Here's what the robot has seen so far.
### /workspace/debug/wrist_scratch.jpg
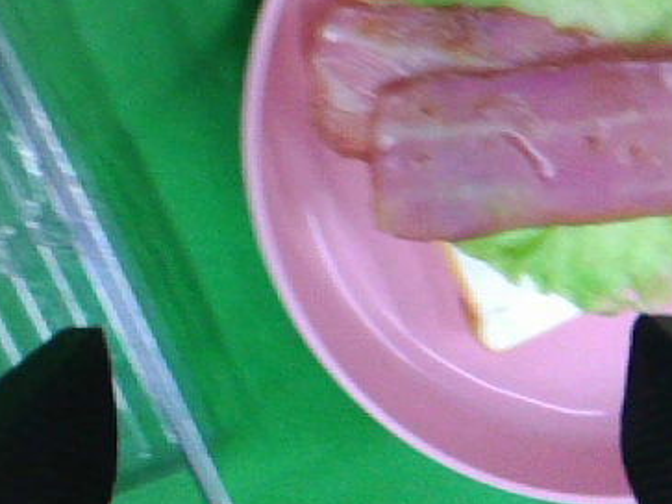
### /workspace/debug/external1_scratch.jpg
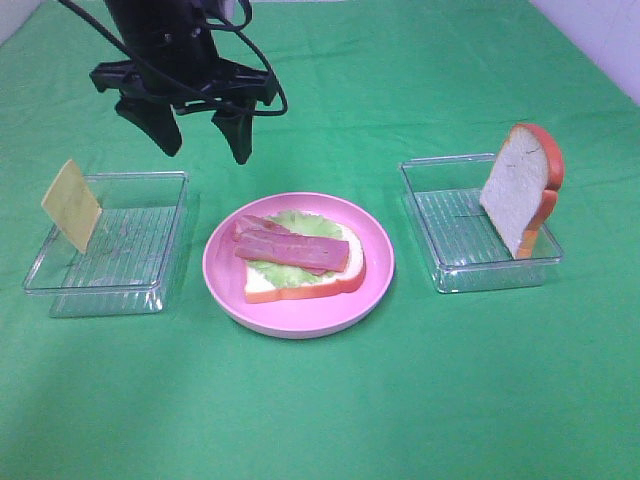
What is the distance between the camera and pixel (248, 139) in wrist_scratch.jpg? 23.5 cm
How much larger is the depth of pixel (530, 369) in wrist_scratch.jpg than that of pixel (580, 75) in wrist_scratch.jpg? 5.4 cm
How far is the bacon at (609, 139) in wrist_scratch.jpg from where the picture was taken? 23.9 cm
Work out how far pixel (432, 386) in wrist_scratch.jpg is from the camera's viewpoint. 27.8 cm
